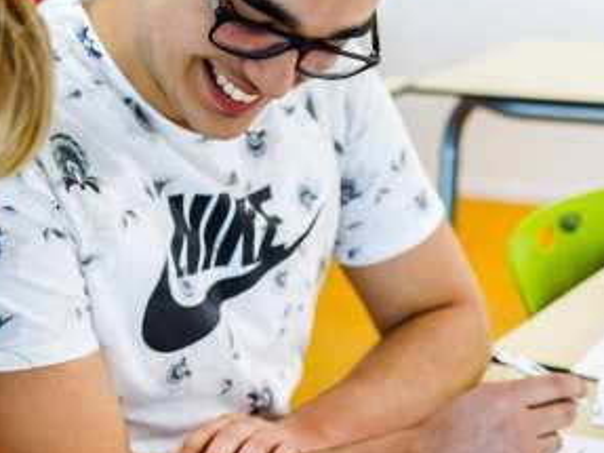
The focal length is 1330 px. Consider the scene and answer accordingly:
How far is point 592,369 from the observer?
1.40 metres

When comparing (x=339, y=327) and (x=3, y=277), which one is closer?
(x=3, y=277)

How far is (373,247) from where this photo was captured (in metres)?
1.47

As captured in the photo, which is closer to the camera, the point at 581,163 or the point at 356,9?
the point at 356,9

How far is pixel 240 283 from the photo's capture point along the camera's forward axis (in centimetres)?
129

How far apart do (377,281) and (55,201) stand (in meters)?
0.47

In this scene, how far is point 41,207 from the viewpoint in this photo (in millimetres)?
1125

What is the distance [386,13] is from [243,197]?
3.35m

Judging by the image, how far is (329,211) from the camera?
1398 mm

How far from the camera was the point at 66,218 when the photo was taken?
3.75ft

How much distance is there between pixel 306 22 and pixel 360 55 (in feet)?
0.30

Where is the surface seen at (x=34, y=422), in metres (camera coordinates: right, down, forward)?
(-0.22, 0.16, 1.08)

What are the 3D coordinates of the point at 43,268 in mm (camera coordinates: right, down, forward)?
(-215, 35, 1109)

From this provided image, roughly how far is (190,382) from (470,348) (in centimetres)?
34

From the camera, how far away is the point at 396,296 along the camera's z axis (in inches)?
58.9

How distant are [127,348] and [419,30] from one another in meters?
3.46

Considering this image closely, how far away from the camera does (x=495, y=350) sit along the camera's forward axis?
145 centimetres

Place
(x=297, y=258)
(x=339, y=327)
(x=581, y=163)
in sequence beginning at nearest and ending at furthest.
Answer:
(x=297, y=258), (x=339, y=327), (x=581, y=163)

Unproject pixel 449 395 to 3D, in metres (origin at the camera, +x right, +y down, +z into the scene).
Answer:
(0.16, 0.18, 1.42)

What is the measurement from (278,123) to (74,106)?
0.23 meters

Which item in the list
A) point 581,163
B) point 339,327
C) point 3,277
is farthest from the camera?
point 581,163

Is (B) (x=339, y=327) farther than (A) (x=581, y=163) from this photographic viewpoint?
No

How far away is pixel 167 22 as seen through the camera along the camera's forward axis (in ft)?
3.83
